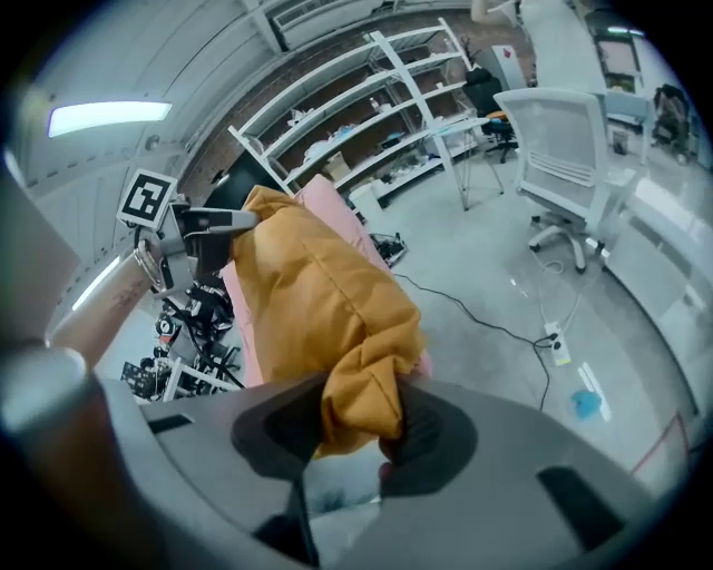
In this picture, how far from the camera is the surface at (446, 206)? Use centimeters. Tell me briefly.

The camera is separated from the surface at (446, 206) by 144.2 cm.

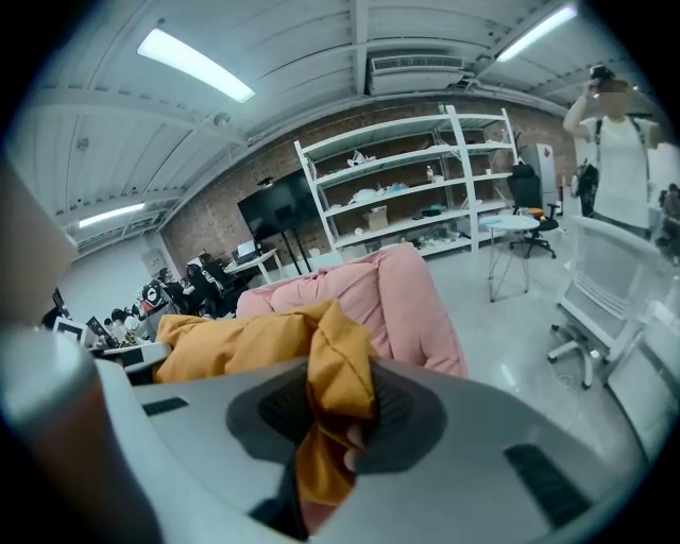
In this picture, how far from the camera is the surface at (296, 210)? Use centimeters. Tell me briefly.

The camera is separated from the surface at (296, 210) by 217.8 cm.

